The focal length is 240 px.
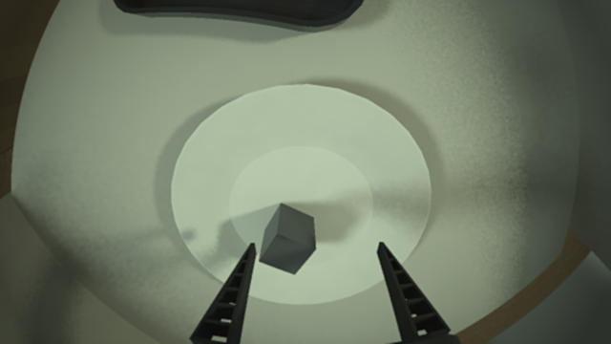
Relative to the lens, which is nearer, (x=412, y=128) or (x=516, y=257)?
(x=412, y=128)

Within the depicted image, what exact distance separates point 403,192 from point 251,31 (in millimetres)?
187

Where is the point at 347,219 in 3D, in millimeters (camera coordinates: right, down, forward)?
(41, 46, 224)

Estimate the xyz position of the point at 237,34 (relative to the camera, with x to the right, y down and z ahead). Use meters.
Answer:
(-0.053, -0.106, 0.155)

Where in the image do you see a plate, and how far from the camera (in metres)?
[308,173], 0.203 metres

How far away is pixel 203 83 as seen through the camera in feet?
0.560

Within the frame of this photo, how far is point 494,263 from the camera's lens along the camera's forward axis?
284 mm

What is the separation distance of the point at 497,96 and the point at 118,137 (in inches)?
15.31

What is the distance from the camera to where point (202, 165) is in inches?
7.25

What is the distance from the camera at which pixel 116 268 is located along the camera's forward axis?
0.275 meters

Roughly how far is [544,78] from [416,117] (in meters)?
0.200

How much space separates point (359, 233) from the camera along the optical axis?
233mm

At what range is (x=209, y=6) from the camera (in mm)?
141

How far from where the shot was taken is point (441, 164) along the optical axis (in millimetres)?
205

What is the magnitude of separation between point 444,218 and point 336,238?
12.9cm

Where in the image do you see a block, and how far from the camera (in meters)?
[288,240], 0.178 meters

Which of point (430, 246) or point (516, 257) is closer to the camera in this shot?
point (430, 246)

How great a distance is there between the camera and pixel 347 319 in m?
0.317

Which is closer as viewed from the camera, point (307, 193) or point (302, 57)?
point (302, 57)
